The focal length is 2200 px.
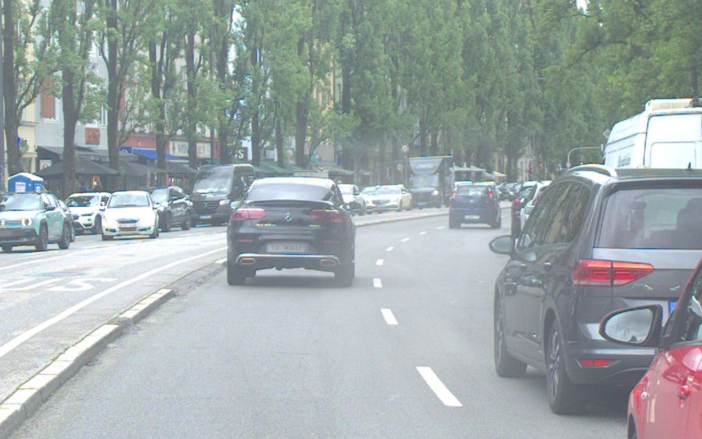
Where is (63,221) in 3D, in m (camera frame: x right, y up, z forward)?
(-7.33, -0.04, 55.70)

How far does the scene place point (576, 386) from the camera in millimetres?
14060

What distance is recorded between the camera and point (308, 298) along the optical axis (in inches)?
1128

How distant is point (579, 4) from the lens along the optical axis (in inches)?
2780

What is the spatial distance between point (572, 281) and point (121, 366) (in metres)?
5.10

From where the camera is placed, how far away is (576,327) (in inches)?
556

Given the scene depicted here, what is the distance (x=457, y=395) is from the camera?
15.9 m

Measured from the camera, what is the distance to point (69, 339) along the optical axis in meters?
19.2

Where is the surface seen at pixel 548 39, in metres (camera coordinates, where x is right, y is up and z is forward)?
(6.35, 5.76, 70.91)

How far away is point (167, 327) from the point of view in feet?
73.9

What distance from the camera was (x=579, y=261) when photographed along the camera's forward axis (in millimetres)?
14109

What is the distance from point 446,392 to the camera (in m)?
16.0

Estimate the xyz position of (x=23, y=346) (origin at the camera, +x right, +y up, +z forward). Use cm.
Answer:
(-275, -106, 1841)

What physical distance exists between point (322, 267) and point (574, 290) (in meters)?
18.0

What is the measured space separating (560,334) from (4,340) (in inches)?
250
